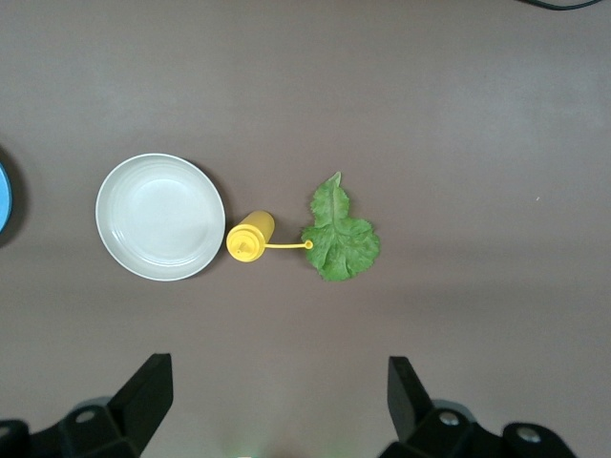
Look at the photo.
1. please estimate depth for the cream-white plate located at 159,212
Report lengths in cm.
about 58.1 cm
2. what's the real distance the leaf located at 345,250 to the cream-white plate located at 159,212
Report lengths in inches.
about 11.7 in
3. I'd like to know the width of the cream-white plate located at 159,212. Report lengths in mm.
about 198 mm
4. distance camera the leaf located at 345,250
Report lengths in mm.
about 587 mm
